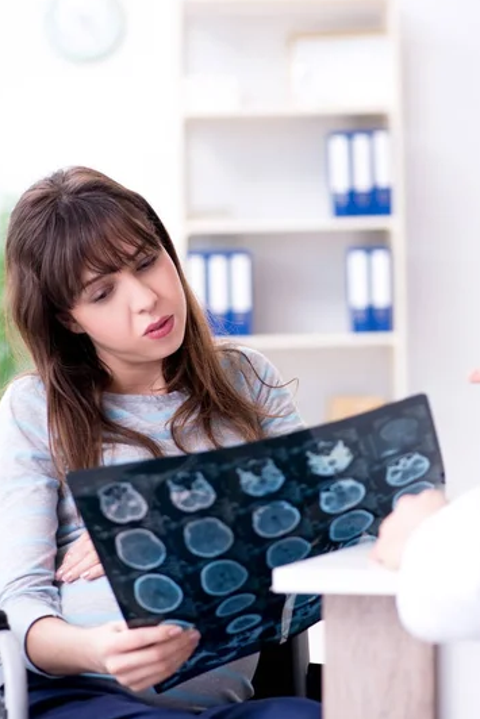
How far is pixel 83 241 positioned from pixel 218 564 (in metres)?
0.59

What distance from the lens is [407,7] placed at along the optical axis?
446 centimetres

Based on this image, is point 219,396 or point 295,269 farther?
point 295,269

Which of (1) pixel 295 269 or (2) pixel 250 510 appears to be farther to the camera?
(1) pixel 295 269

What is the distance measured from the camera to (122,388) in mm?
1731

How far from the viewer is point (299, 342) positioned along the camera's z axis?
425cm

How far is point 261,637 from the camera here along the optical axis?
132cm

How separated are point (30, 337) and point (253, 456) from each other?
2.31 feet

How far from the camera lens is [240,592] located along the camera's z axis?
1.17 meters

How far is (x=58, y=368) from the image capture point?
66.6 inches

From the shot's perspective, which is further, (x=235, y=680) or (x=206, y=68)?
(x=206, y=68)

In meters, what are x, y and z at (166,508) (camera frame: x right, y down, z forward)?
(-0.06, 0.12, 1.08)

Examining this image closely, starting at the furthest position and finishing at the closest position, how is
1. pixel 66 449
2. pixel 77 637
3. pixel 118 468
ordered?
pixel 66 449 → pixel 77 637 → pixel 118 468

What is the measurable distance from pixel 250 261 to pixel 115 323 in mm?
2656

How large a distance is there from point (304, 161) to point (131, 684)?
341 cm

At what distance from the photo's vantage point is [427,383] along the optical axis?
14.6ft

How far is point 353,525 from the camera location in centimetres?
120

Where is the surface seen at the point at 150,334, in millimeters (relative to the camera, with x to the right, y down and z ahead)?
(-110, -31, 1604)

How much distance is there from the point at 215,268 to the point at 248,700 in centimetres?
275

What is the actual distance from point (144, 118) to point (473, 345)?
138cm

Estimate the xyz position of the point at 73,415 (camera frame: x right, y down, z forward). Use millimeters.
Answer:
(-208, 70, 1622)

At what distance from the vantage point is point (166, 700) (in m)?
1.48

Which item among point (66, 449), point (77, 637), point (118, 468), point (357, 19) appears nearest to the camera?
point (118, 468)
